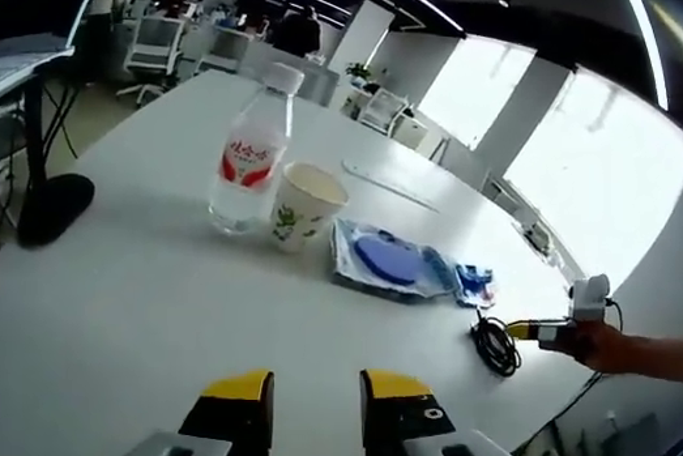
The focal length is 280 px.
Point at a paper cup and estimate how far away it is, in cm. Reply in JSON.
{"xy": [311, 195], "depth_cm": 24.9}
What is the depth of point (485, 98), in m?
2.81
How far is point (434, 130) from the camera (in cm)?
362.0
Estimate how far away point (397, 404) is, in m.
0.08
